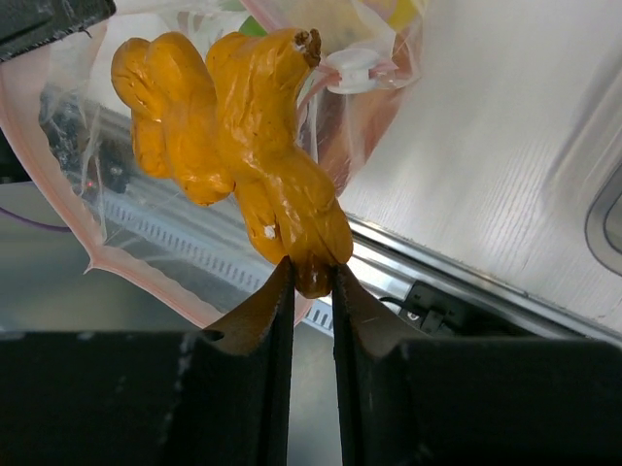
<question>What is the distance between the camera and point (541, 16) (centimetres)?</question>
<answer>Its depth is about 33.8 centimetres.</answer>
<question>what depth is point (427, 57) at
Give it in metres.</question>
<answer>Around 0.379 metres.</answer>
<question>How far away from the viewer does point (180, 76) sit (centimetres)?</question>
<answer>Around 14.2 centimetres.</answer>
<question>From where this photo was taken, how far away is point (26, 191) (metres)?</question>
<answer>Roughly 0.630 metres from the viewpoint.</answer>
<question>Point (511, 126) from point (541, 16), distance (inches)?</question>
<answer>Close to 3.8 inches.</answer>
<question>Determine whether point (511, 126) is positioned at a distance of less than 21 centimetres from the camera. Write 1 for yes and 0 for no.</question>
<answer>0</answer>
